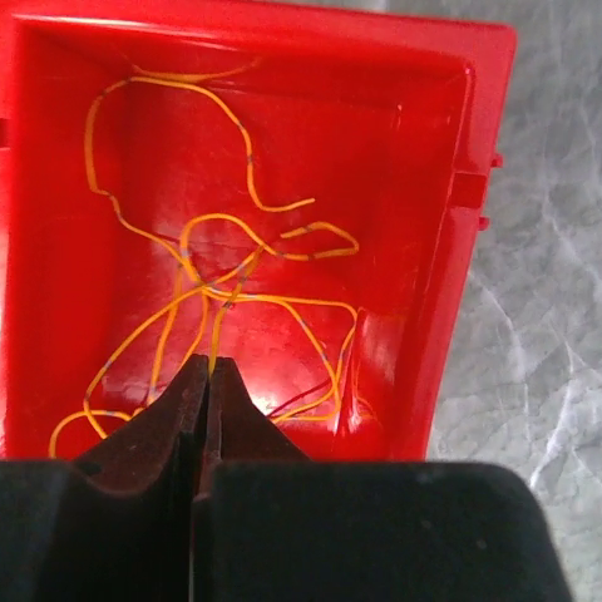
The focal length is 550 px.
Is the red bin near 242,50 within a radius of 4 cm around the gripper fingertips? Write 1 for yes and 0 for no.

0

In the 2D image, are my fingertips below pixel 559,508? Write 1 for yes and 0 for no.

0

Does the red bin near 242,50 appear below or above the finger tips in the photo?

above

